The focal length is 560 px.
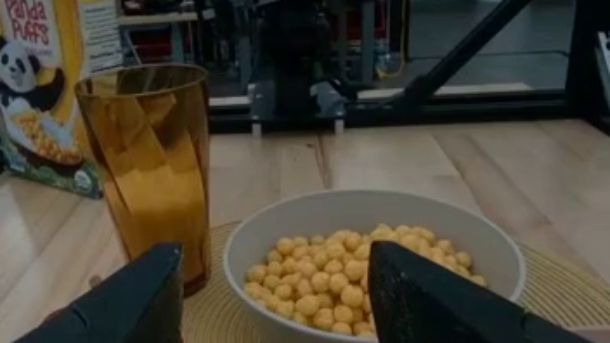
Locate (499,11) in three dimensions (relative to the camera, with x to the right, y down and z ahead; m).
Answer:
(0.238, -0.198, 0.725)

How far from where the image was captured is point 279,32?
699mm

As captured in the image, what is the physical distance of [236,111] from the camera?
2.650 ft

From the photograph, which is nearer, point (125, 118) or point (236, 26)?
point (125, 118)

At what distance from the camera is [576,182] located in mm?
586

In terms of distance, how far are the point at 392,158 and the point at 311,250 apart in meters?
0.310

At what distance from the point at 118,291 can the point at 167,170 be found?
29.9 cm

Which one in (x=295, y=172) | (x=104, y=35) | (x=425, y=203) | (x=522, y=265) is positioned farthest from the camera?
(x=295, y=172)

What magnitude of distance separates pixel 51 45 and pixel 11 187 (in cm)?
18.0

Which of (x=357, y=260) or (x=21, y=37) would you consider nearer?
(x=357, y=260)

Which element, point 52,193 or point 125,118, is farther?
point 52,193

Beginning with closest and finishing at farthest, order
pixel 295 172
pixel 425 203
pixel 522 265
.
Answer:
pixel 522 265 < pixel 425 203 < pixel 295 172

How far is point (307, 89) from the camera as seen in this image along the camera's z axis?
746mm

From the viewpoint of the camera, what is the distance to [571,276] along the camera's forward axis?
16.99 inches

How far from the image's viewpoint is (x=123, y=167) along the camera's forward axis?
362 mm

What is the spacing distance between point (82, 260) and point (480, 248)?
0.312m

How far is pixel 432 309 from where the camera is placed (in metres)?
0.084

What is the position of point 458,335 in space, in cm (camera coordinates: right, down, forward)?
(2.0, 2.2, 7.7)

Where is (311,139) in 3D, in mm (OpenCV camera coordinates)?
(6, -41, 724)

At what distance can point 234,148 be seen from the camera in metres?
0.705

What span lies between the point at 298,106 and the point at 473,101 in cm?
24.5

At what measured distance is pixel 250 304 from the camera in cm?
29.4

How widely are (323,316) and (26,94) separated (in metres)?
0.441
